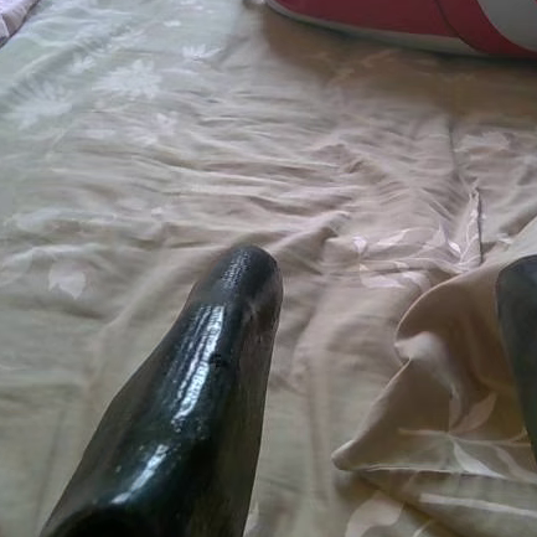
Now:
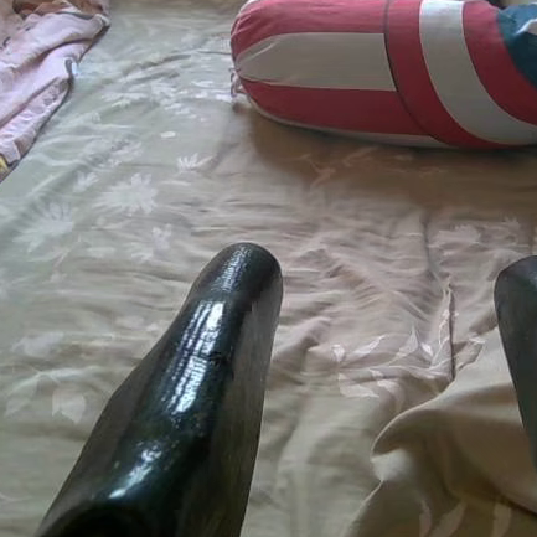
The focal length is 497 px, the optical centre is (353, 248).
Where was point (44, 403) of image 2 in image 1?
[39, 277]
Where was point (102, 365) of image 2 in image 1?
[102, 243]
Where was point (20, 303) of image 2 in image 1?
[12, 178]
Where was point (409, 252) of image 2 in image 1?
[435, 153]
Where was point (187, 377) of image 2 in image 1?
on the gripper
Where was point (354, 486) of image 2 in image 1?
[376, 374]
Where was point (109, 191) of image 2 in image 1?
[109, 76]
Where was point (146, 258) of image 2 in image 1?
[150, 142]
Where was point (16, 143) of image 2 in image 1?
[4, 18]
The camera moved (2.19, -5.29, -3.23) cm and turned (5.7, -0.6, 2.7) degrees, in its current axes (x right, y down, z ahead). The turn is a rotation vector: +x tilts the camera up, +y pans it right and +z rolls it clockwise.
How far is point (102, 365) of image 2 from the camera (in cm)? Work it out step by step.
Same point in image 1: (102, 243)
Lens distortion: small
Without the rotation = (102, 243) rotated by (-5.7, 0.6, -2.7) degrees = (108, 304)
Parallax in y = 304 - 365 = -61 px
Pixels from centre = 304 - 248 = 56 px
Depth = (focal length * move down - pixels from centre * move ahead) / parallax = (497 * (-5.29) - 56 * (-3.23)) / (-61) = (-2629.13 - (-180.88)) / (-61) = -2448.25 / (-61) = 40.1 cm
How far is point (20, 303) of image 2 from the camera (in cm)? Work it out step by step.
Same point in image 1: (12, 178)
Lens distortion: small
Without the rotation = (12, 178) rotated by (-5.7, 0.6, -2.7) degrees = (20, 244)
Parallax in y = 244 - 303 = -59 px
Pixels from centre = 244 - 248 = -4 px
Depth = (focal length * move down - pixels from centre * move ahead) / parallax = (497 * (-5.29) - (-4) * (-3.23)) / (-59) = (-2629.13 - 12.92) / (-59) = -2642.05 / (-59) = 44.8 cm
